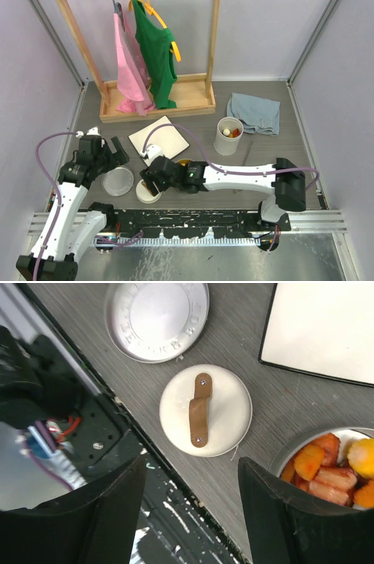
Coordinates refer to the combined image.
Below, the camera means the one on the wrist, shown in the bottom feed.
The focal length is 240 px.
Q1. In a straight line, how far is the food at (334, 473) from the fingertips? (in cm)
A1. 15.5 cm

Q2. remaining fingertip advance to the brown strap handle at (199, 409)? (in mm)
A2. 100 mm

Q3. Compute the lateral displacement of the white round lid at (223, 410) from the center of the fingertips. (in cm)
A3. right: 3.3 cm

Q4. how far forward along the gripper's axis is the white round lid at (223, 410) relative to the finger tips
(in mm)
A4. 108 mm

